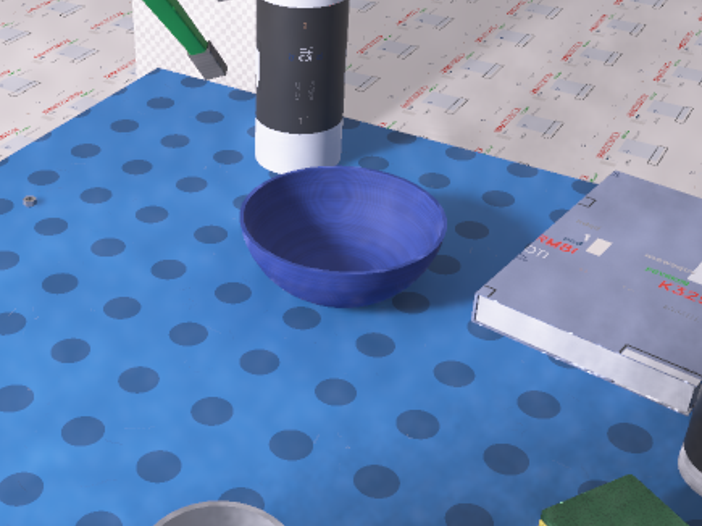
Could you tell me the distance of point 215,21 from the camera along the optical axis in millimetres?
2143

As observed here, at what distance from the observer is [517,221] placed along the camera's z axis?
34.58 inches

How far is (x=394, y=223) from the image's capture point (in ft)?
2.685

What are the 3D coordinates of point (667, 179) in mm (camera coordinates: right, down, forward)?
(636, -168, 2251)

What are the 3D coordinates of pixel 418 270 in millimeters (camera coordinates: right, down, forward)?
(45, 5, 733)

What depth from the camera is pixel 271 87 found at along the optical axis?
0.885 m

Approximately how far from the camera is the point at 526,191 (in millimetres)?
920

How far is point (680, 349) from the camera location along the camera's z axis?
0.710m

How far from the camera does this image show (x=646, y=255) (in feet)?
2.625

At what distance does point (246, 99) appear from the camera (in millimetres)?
1044

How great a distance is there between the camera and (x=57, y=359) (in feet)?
2.299

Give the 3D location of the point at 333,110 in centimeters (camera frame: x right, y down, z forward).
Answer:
(-1.5, -12.8, 90.3)
